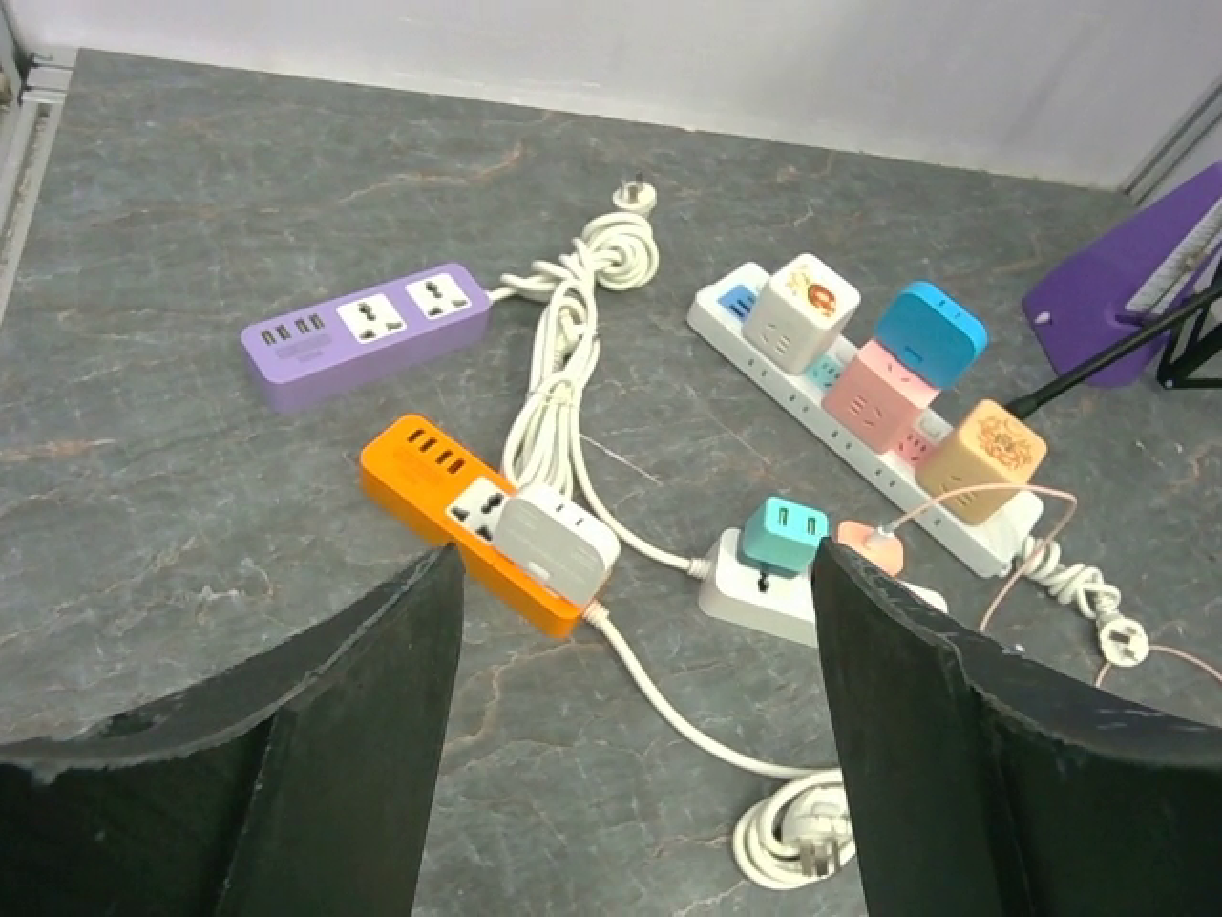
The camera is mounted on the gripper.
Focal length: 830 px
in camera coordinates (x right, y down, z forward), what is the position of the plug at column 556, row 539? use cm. (-5.0, 4.1, 43.6)
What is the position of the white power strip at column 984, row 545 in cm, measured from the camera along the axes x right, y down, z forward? (23.3, 5.8, 57.8)
